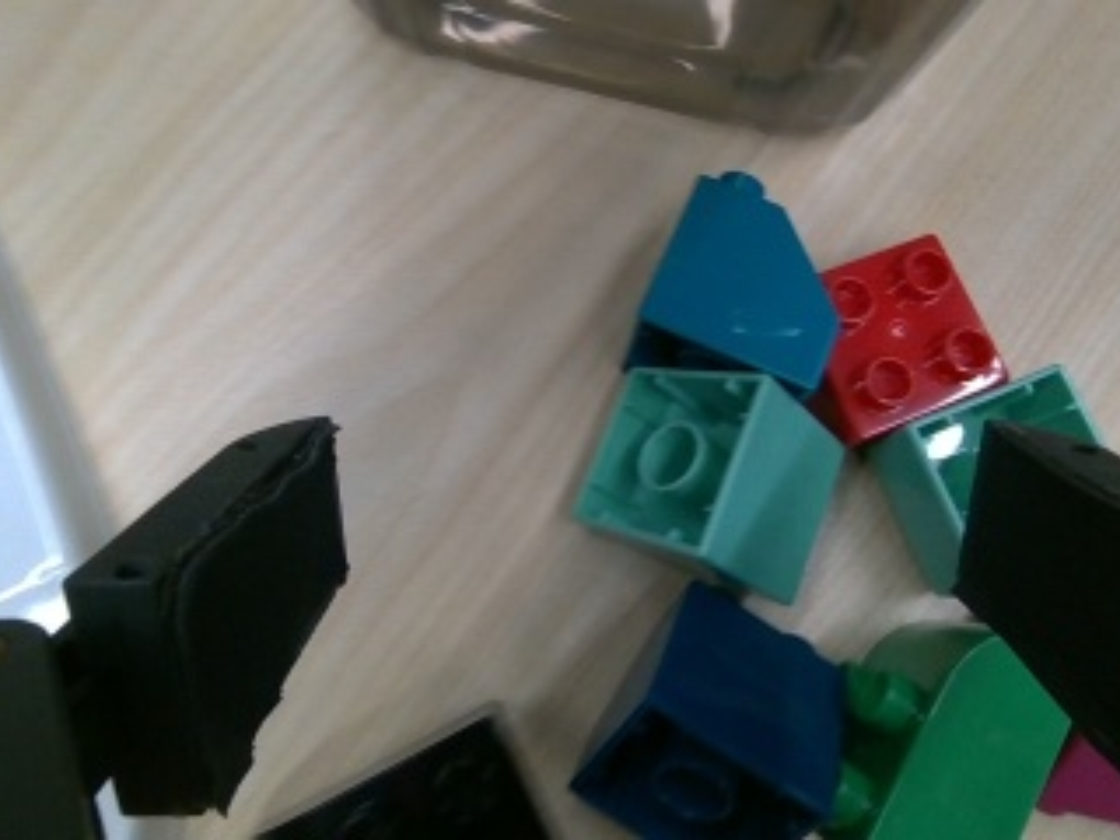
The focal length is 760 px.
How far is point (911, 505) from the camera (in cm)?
14.0
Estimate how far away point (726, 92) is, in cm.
15.5
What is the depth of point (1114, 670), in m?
0.073
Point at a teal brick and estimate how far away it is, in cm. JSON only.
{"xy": [712, 481], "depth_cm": 12.8}
